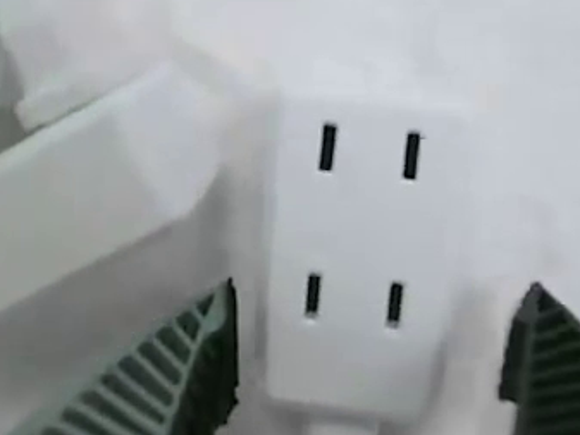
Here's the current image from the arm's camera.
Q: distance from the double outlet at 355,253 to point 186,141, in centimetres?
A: About 3.0 cm
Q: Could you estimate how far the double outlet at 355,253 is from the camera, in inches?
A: About 4.5 in
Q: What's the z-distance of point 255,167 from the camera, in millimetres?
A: About 121 mm
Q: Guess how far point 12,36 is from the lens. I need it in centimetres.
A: About 10.7 cm
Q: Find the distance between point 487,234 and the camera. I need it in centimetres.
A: About 12.1 cm
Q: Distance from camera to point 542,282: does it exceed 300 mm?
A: No
